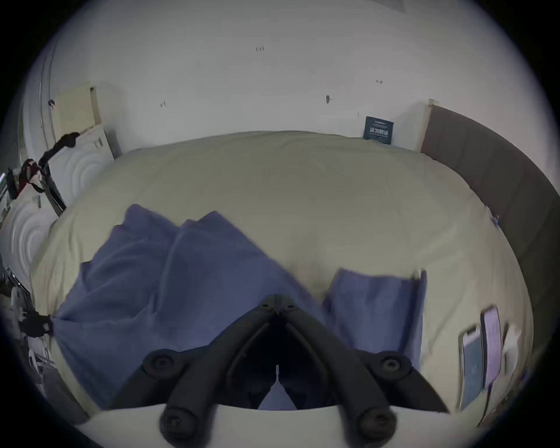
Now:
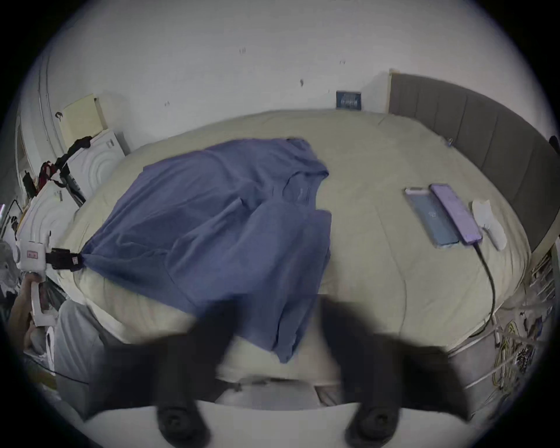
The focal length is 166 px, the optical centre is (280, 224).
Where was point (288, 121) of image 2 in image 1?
[312, 156]
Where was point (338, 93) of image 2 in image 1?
[368, 118]
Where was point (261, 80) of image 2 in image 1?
[278, 89]
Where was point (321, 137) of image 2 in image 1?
[368, 209]
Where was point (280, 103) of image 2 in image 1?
[297, 121]
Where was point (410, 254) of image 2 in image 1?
out of view
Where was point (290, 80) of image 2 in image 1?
[314, 94]
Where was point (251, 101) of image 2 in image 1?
[262, 114]
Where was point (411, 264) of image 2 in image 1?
out of view
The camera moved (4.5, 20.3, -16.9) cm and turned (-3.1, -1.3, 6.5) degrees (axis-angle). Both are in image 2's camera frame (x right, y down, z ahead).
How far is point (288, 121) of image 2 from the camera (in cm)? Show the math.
Match in image 1: (312, 156)
Lens distortion: too large to triangulate
Estimated depth ~ 63.0 cm
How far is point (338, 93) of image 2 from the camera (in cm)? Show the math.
Match in image 1: (368, 118)
Lens distortion: too large to triangulate
Estimated depth ~ 81.6 cm
